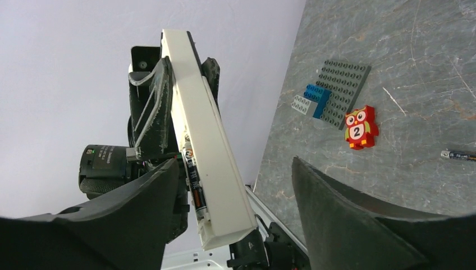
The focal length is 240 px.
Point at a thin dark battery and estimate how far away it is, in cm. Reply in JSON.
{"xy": [187, 151], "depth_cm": 14.0}
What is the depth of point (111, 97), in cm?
63.0
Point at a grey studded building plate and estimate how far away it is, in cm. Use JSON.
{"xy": [342, 75], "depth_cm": 49.3}
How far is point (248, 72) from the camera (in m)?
0.738
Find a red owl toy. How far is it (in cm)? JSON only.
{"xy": [362, 129], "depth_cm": 40.9}
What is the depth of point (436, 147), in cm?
31.8
